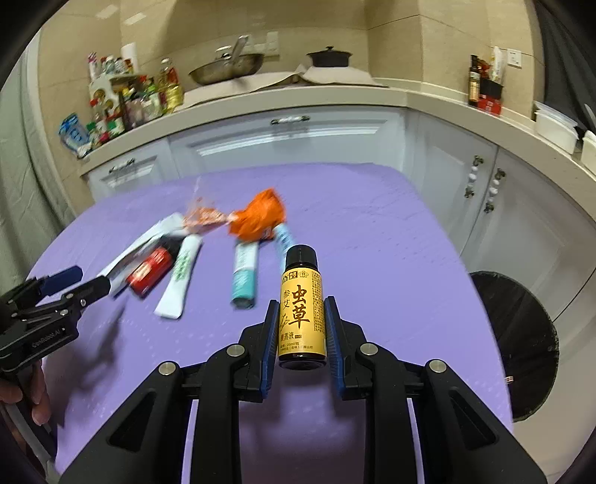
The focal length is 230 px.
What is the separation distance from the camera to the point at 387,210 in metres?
0.250

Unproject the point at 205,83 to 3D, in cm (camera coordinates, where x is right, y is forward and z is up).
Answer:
(-37.3, 65.4, 65.0)

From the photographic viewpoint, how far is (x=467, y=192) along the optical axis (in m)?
0.460

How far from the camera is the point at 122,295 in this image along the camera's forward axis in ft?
0.599

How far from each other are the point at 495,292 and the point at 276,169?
46.6cm

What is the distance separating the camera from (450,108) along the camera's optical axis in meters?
0.418

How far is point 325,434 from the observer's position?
3.81 inches

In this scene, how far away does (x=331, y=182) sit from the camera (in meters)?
0.311

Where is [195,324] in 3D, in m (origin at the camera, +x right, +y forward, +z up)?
(-0.083, 0.158, -0.058)

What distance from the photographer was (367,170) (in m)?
0.337

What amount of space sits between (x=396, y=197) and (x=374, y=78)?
1.099 m

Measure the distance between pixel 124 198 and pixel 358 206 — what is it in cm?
48.9

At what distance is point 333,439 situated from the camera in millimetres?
94

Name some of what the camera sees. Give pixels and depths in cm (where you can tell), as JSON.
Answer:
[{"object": "yellow bottle", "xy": [301, 313], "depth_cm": 10.7}, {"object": "bin", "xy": [521, 346]}]

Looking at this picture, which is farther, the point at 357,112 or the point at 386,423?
the point at 357,112

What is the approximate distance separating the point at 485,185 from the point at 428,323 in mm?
492

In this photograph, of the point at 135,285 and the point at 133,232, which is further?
the point at 133,232
